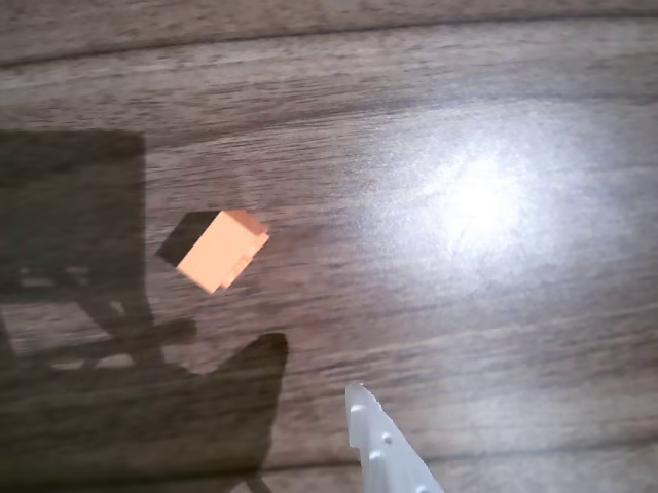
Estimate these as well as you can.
### What's the depth to the spot at [412, 209], in millimetres?
117 mm

### What's the z-distance of the spot at [654, 278] from the camera, in millimetres?
123 mm

### In this image, is the spot at [459, 299] over 60 mm away from the camera?
Yep

### Checking: how far is the spot at [448, 77] from my camera right now, in millimetres?
115 mm

### Let me know the depth of the spot at [525, 169]. [millimetres]
118 mm

